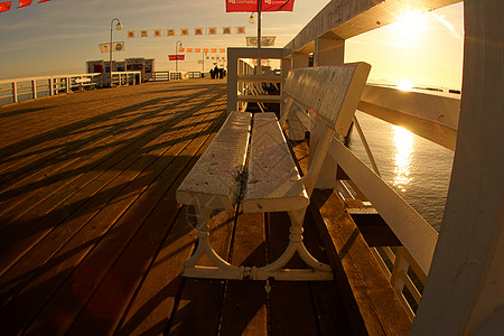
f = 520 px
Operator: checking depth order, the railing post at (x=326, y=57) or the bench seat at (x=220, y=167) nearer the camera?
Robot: It's the bench seat.
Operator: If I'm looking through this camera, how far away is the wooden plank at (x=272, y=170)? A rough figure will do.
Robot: Maybe 251 cm.
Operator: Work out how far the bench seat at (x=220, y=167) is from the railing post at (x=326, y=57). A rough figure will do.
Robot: Somewhere around 123 cm.
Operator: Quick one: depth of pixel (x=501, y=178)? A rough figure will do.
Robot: Maybe 127 cm.
